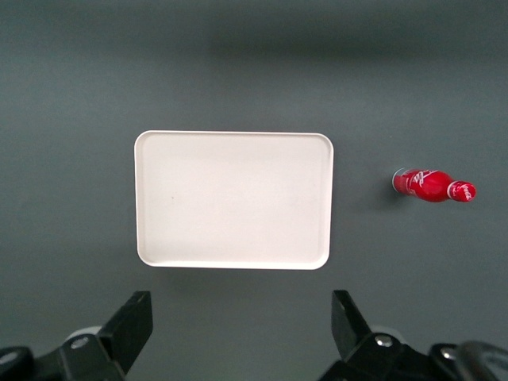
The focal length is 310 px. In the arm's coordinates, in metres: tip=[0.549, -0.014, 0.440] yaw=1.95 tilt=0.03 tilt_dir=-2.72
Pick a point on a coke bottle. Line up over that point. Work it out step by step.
Coke bottle: pixel (432, 185)
Where the gripper would land: (254, 196)
Offset right in the image ≈ 0.269 m
Offset up in the image ≈ 0.025 m
Image right, in the arm's axes = (cos(yaw), sin(yaw)) = (cos(1.95), sin(1.95)) = (-0.370, 0.929)
Image up, in the arm's axes = (-sin(yaw), cos(yaw)) = (-0.929, -0.370)
Move = offset right × image right + offset up × image up = 0.269 × (-0.370, 0.929) + 0.025 × (-0.929, -0.370) = (-0.123, 0.241) m
New position = tip + move = (0.549, -0.014) + (-0.123, 0.241) = (0.426, 0.227) m
Length of the move = √((-0.123)² + 0.241²) = 0.271 m
Lined up already (within 0.02 m)? 0.271 ≥ 0.02, so no
